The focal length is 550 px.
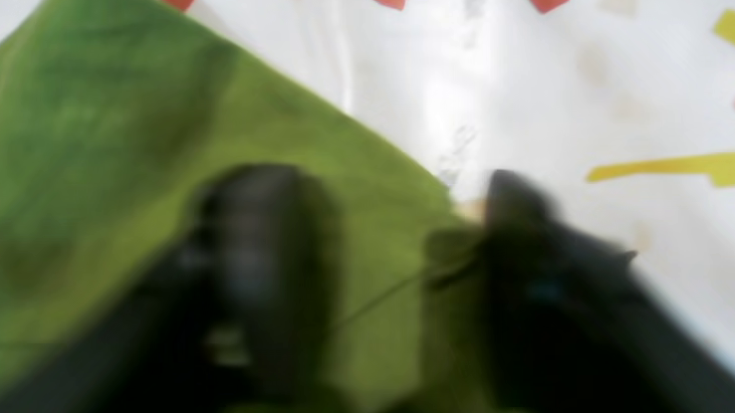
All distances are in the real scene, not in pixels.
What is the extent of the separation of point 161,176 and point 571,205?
0.085m

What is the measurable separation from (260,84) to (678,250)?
92 millimetres

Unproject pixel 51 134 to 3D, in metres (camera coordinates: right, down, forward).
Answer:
(-0.065, -0.014, 0.117)

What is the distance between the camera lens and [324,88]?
0.118 m

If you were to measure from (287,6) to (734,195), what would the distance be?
10.0 cm

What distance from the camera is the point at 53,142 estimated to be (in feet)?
0.383

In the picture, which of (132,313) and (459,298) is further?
(459,298)

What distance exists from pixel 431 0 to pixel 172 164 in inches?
2.49

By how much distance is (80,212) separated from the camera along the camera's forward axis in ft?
0.387

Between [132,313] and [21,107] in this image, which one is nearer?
[132,313]

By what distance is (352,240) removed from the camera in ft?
0.346

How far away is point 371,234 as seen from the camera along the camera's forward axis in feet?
0.345

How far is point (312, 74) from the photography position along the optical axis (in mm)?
119

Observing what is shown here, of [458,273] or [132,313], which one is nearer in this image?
[132,313]

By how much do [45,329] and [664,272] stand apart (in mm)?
132

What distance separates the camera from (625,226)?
110mm

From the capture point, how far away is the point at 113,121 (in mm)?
116

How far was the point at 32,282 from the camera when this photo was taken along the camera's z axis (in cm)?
11.9

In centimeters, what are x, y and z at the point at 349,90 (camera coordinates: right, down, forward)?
(-0.4, -2.4, 11.9)

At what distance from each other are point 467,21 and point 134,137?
0.238ft

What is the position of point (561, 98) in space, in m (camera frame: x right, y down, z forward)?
(0.039, -0.022, 0.112)
